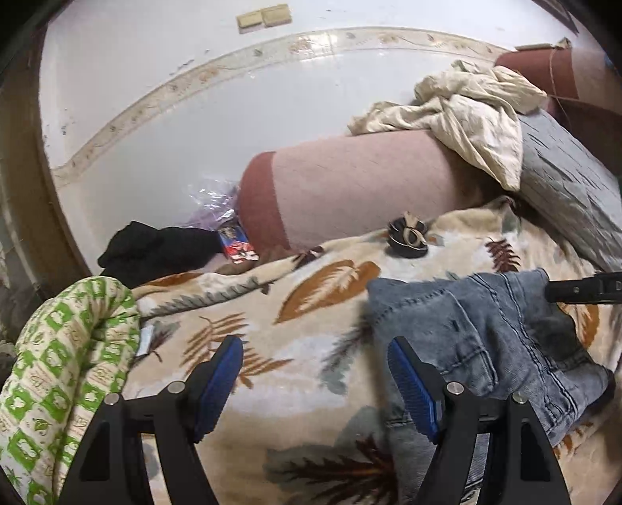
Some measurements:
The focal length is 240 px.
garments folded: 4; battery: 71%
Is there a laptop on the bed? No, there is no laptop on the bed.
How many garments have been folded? 4 garments have been folded.
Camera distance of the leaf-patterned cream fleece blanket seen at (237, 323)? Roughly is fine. 327 millimeters
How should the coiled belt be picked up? Grip it around the coil so it doesn't unroll.
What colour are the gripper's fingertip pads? Dark blue
